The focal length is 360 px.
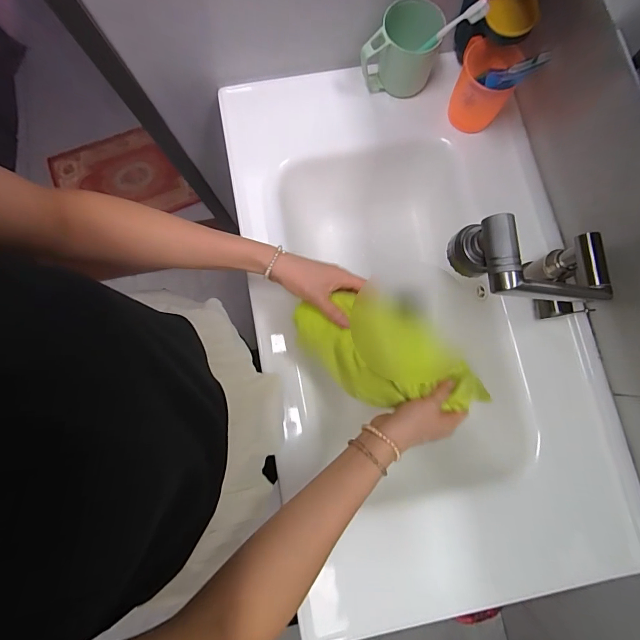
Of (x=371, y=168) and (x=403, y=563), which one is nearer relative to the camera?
(x=403, y=563)

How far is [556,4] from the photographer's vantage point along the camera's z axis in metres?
0.43

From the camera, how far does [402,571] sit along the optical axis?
51.8 cm

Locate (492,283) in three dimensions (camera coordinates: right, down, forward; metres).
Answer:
(0.144, -0.032, 0.289)

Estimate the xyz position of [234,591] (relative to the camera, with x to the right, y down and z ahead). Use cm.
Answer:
(-6.7, 21.6, 31.2)

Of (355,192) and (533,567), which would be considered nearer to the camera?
(533,567)

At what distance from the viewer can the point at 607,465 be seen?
48.8cm

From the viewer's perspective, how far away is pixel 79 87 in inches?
66.67

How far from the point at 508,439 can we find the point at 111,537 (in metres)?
0.53

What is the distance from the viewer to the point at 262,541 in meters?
0.34

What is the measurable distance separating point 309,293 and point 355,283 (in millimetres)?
59

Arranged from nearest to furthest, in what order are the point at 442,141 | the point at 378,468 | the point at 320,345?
the point at 378,468, the point at 320,345, the point at 442,141

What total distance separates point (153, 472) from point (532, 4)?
0.69 meters

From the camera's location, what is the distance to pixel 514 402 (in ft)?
1.87

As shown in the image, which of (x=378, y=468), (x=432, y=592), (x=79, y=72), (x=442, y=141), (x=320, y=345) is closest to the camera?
(x=378, y=468)

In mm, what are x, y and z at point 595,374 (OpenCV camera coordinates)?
(395, 75, 496)

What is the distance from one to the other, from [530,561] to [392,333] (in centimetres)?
36.4

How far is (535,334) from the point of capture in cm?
53.1

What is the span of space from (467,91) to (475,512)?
2.024ft

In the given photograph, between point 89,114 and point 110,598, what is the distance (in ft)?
7.00

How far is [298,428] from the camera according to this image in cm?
50.2

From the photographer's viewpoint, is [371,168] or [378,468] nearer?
[378,468]

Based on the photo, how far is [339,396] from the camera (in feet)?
1.81
